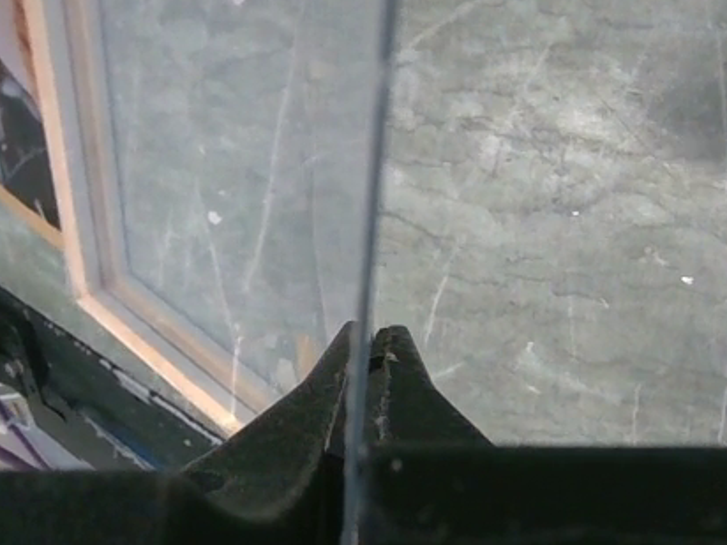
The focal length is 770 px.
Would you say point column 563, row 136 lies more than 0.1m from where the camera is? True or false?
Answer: True.
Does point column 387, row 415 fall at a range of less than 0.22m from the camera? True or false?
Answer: True.
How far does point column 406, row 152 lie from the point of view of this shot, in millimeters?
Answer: Approx. 223mm.
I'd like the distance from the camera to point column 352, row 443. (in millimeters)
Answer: Approx. 90mm.
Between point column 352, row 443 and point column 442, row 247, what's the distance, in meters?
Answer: Approx. 0.145m.
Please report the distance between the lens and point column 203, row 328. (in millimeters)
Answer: Approx. 356mm.
